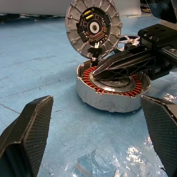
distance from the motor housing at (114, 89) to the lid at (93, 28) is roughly 0.101 meters
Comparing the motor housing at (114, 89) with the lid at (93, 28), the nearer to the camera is the motor housing.
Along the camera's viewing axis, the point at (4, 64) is 0.246 meters out.
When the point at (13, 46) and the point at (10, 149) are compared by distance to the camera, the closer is the point at (10, 149).
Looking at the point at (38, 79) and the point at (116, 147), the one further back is the point at (38, 79).
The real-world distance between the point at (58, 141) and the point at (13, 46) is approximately 0.269 meters.
